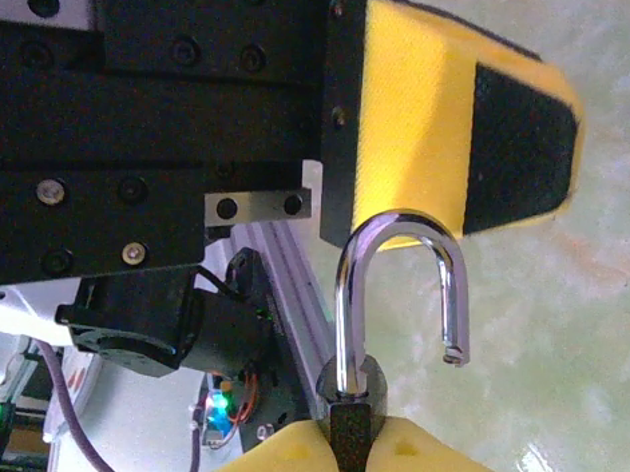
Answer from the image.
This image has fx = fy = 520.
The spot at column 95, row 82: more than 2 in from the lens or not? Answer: Yes.
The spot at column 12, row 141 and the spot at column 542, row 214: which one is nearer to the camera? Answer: spot at column 542, row 214
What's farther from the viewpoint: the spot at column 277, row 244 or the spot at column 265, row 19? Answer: spot at column 277, row 244
